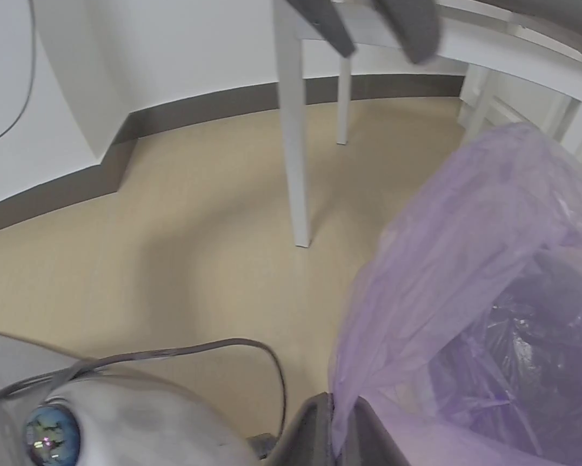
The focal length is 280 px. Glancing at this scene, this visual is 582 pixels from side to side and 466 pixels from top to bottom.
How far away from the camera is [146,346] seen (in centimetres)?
42.7

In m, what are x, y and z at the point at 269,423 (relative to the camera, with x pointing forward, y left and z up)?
(0.335, 0.036, -0.258)

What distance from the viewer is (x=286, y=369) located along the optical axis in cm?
38.2

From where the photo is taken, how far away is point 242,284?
486 millimetres

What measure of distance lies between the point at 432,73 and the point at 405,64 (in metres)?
0.122

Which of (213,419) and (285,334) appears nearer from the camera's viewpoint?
(213,419)

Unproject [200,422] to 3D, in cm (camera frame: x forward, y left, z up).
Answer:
(15.5, 6.2, -11.9)

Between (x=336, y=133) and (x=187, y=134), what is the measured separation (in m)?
0.466

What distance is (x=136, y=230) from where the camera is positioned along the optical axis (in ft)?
1.988

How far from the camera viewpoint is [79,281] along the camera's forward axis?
0.529 meters

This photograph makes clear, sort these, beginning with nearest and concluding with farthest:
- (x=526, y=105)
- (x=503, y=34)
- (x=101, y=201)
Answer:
(x=503, y=34) < (x=526, y=105) < (x=101, y=201)

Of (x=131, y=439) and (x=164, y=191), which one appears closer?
(x=131, y=439)

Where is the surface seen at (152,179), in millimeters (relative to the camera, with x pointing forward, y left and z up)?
(722, 375, 146)

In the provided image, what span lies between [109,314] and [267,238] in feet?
1.106

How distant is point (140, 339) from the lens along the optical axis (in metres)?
0.437

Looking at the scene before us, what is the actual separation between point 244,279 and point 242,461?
0.361 metres

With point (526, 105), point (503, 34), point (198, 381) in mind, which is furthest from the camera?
point (526, 105)

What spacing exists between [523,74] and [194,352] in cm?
55.8

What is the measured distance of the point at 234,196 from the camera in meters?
0.638

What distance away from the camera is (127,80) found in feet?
2.445

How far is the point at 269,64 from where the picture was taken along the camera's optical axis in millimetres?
796

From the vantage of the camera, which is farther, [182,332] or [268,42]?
[268,42]

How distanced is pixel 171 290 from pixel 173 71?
653 millimetres
